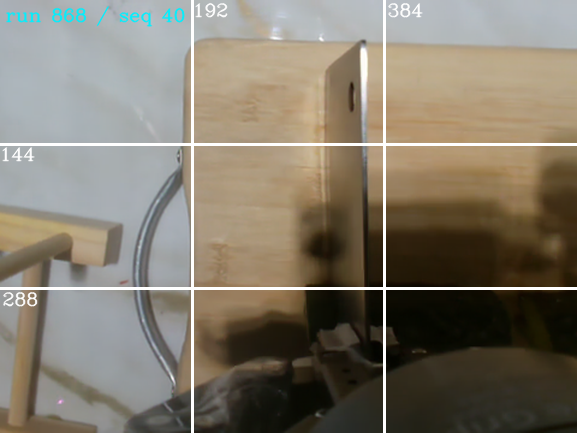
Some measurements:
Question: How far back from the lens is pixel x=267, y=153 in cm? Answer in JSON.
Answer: {"estimate_cm": 26.0}

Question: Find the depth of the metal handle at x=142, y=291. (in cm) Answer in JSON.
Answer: {"estimate_cm": 28.4}

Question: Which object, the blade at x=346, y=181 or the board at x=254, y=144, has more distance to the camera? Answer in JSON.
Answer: {"estimate": "board"}

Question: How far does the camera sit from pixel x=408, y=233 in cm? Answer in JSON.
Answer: {"estimate_cm": 26.4}

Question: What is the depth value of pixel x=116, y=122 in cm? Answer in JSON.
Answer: {"estimate_cm": 27.7}

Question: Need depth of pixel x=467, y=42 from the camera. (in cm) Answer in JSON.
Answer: {"estimate_cm": 27.1}

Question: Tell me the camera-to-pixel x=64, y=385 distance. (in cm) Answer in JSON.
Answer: {"estimate_cm": 29.3}

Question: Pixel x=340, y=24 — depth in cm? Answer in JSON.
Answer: {"estimate_cm": 27.1}

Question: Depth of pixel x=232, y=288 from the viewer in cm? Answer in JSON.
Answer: {"estimate_cm": 26.8}

